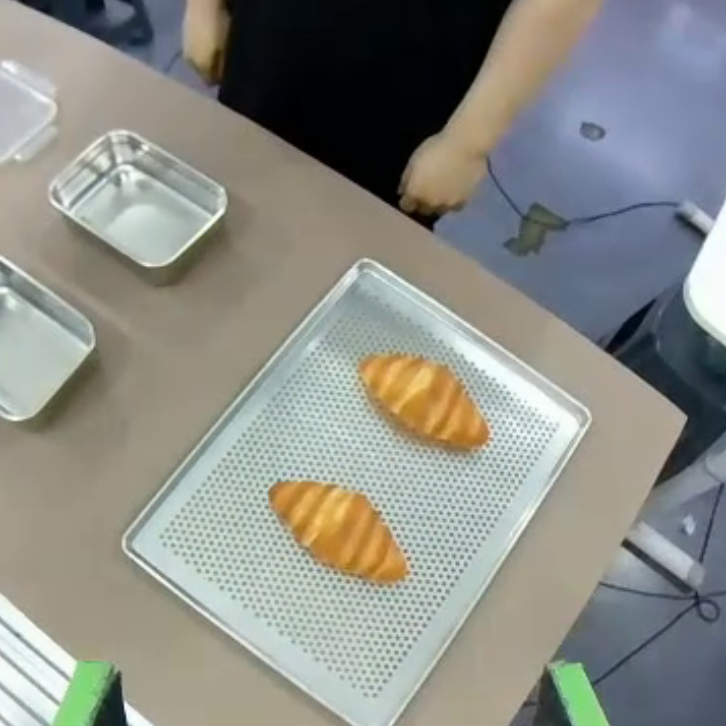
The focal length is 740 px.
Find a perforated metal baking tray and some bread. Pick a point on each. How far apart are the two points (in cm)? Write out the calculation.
Perforated metal baking tray: at (354, 641), depth ≈ 67.8 cm
Bread: at (330, 519), depth ≈ 66.3 cm
Difference across the image ≈ 11.9 cm
Depth difference = 67.8 - 66.3 = 1.5 cm
Total distance = √(difference across the image² + depth difference²) = √(11.9² + 1.5²) = 12.0 cm
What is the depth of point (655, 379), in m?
1.394
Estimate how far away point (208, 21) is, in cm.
86.6
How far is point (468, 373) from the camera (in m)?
0.768
